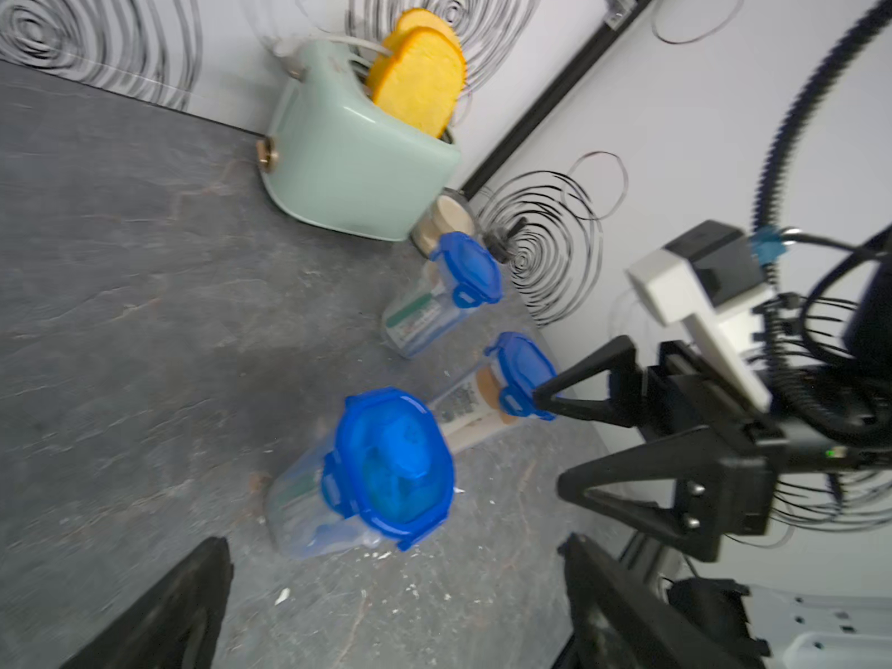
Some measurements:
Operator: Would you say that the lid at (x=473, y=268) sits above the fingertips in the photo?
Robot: yes
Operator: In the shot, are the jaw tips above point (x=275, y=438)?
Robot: no
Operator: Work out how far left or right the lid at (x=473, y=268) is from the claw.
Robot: right by 3.4 inches
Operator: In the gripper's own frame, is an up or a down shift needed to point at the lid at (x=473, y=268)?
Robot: down
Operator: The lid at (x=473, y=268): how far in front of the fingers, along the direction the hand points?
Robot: 12.9 inches
